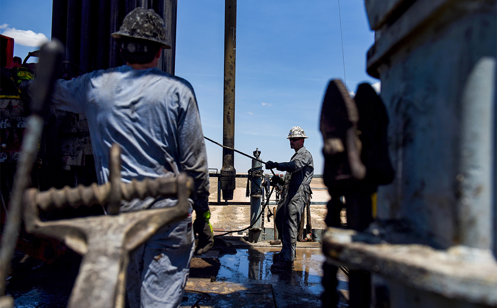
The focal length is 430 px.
longest extent of the worker wearing hard hat at column 292, row 197 (metres): 1.6
the worker wearing hard hat at column 292, row 197 camera depth (metres): 4.9
